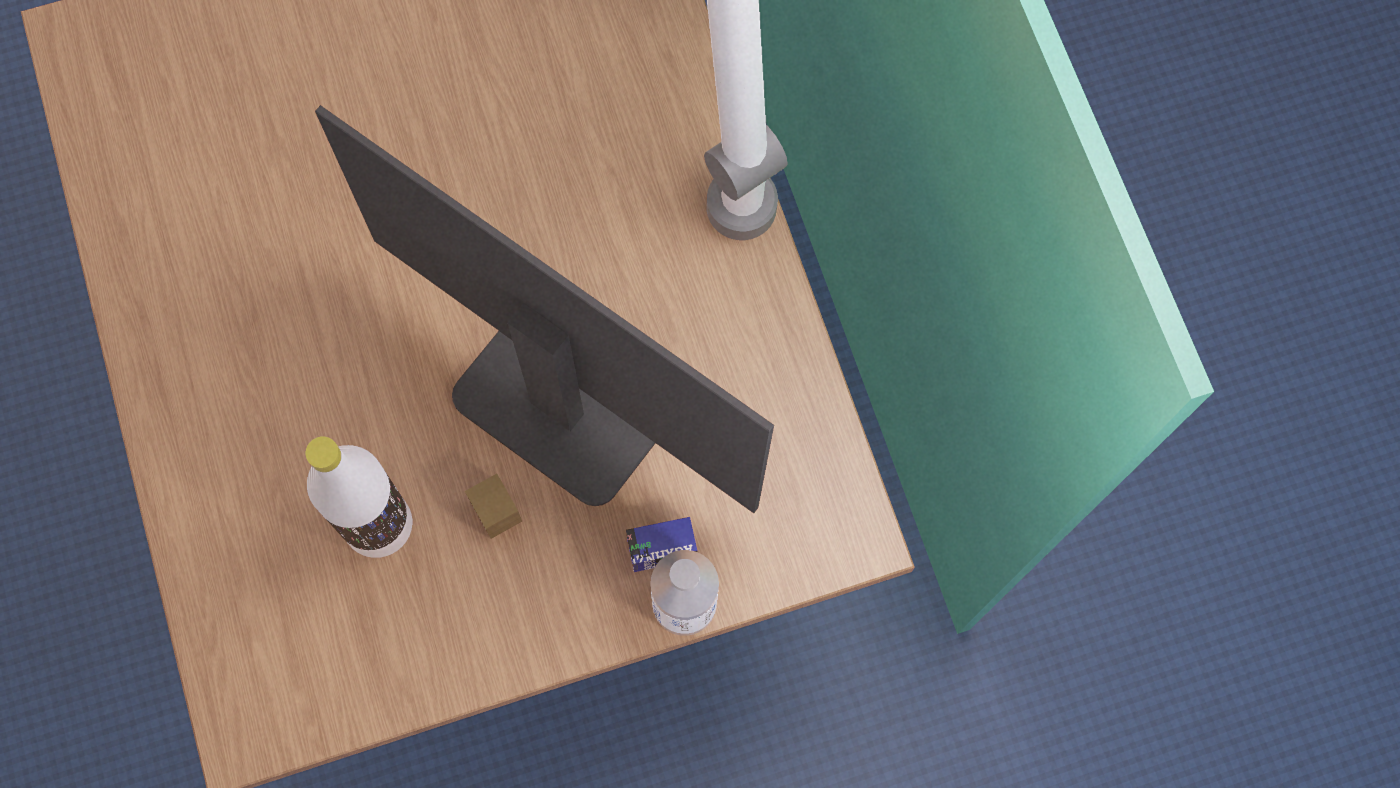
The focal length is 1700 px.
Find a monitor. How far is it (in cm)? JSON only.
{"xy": [553, 348], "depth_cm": 162.0}
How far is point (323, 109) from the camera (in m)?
1.543
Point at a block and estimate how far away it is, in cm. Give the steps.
Position in the image: (493, 506)
Endpoints: (480, 482), (507, 529)
Size in the image = √((507 - 480)² + (529 - 482)²) = 54 px
Physical size ≈ 5.8 cm
Depth = focal length × physical size / size in the image = 1700 × 5.8 / 54 = 182.6 cm
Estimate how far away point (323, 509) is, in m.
1.660
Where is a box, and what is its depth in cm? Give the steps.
Position in the image: (659, 542)
Endpoints: (630, 550), (694, 537)
Size in the image = √((694 - 630)² + (550 - 537)²) = 65 px
Physical size ≈ 6.9 cm
Depth = focal length × physical size / size in the image = 1700 × 6.9 / 65 = 180.5 cm
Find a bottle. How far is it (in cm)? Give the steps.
Position in the image: (684, 592)
Endpoints: (651, 593), (717, 593)
Size in the image = 717 - 651 = 66 px
Physical size ≈ 6.6 cm
Depth = focal length × physical size / size in the image = 1700 × 6.6 / 66 = 170.0 cm
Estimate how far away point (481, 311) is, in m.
1.790
